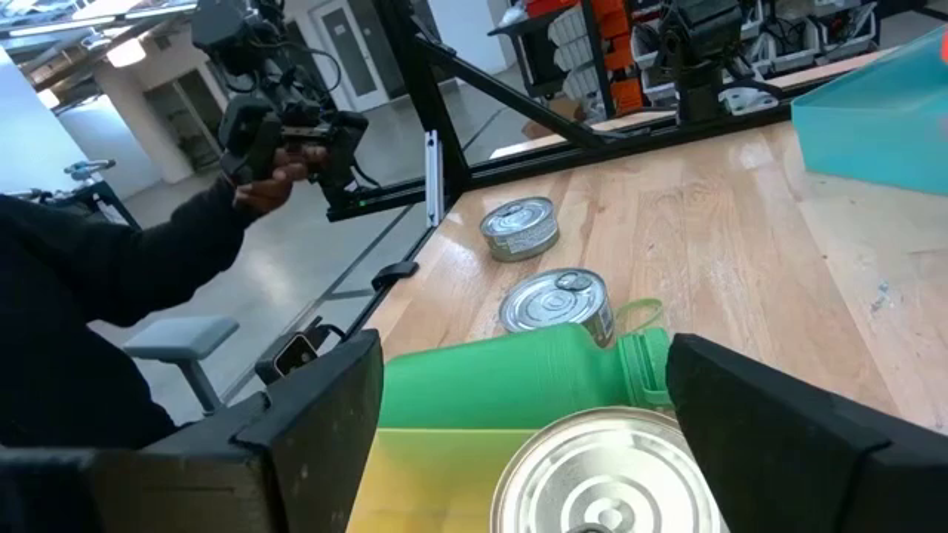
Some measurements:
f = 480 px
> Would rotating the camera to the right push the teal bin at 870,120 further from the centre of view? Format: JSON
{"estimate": "no"}
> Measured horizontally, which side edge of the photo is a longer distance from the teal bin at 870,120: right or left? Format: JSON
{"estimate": "left"}
